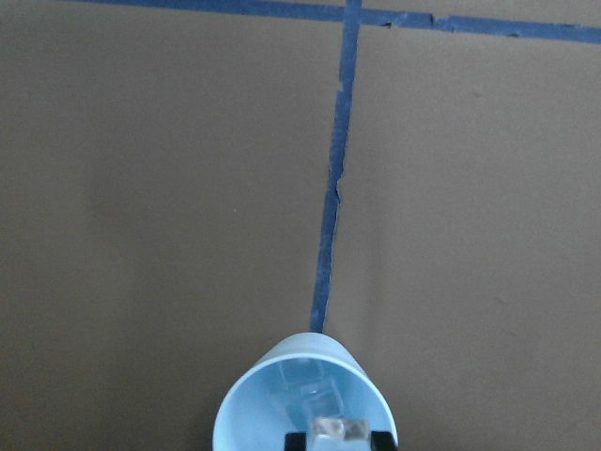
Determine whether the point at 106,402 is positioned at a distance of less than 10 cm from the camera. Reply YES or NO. NO
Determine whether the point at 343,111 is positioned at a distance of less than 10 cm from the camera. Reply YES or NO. NO
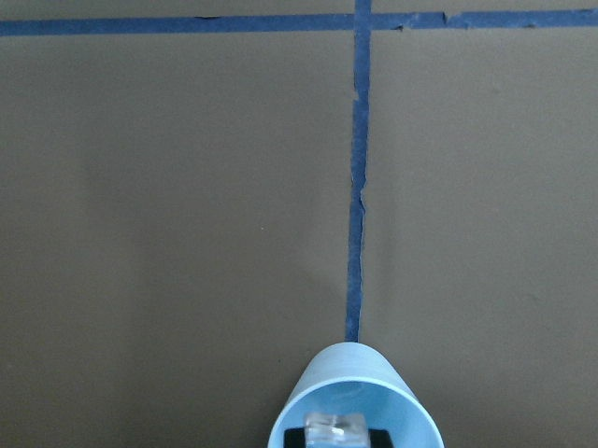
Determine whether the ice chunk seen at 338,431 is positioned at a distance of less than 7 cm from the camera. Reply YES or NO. NO
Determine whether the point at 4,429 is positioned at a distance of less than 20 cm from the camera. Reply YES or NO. NO
